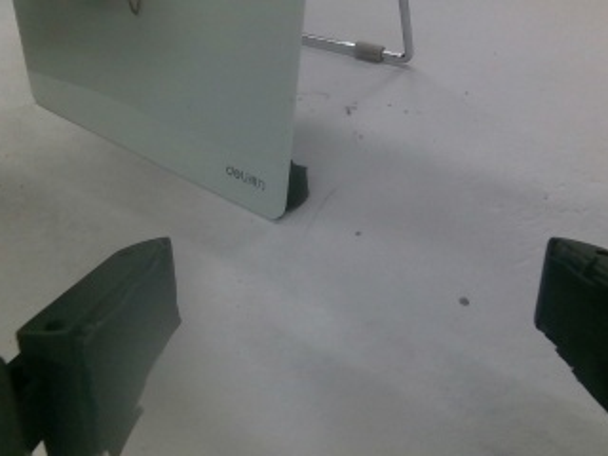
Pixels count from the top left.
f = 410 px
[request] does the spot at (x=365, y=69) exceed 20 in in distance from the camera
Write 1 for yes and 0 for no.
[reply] 0
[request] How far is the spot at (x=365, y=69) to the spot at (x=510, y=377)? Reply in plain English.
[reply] The actual distance between the spot at (x=365, y=69) and the spot at (x=510, y=377) is close to 7.7 in.
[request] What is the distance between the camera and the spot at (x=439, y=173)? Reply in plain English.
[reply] The distance between the lens and the spot at (x=439, y=173) is 7.0 in.
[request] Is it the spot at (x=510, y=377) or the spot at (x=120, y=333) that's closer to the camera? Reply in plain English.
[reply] Checking the spot at (x=510, y=377) against the spot at (x=120, y=333), the one with less depth is the spot at (x=120, y=333).
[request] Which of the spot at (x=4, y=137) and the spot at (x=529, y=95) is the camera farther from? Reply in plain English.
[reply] Between the spot at (x=4, y=137) and the spot at (x=529, y=95), the object deeper in the scene is the spot at (x=4, y=137).
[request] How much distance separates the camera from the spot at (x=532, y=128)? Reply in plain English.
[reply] Along the camera's viewing axis, the spot at (x=532, y=128) is 7.5 in out.
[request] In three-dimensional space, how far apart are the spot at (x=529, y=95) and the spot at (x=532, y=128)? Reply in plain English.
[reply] The vector from the spot at (x=529, y=95) to the spot at (x=532, y=128) has a length of 1.1 in.
